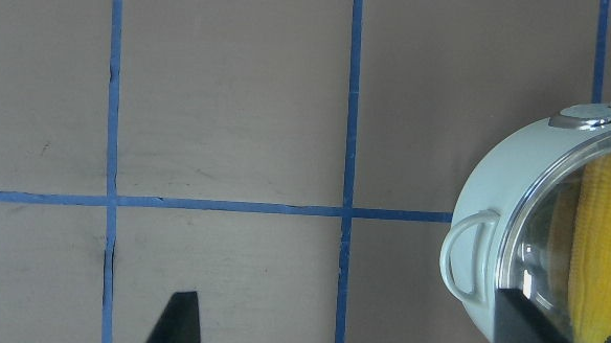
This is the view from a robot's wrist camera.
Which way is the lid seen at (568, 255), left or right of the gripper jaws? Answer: Right, I think.
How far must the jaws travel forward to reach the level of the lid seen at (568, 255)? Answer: 27.9 centimetres along the approach axis.
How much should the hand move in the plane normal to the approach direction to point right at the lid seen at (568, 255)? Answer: It's 23.1 centimetres to the right and 9.2 centimetres down.
